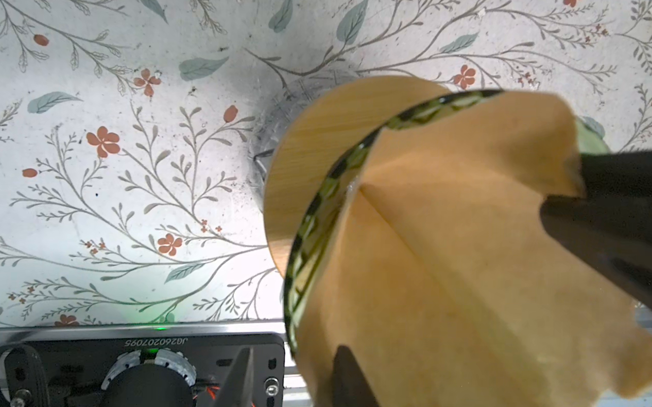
[INFO] point x=627, y=382 distance to camera: 11.5 centimetres
[INFO] nearer to lens (point x=180, y=247 / point x=575, y=402): point x=575, y=402
[INFO] sensor-to-point x=532, y=138 distance: 9.6 centimetres
[INFO] front-most of point x=142, y=400, point x=637, y=50: point x=142, y=400
[INFO] point x=240, y=121 camera depth: 22.4 centimetres
[INFO] measured distance point x=575, y=402 to point x=142, y=400: 23.0 centimetres
[INFO] distance from point x=532, y=138 to point x=180, y=247: 22.1 centimetres
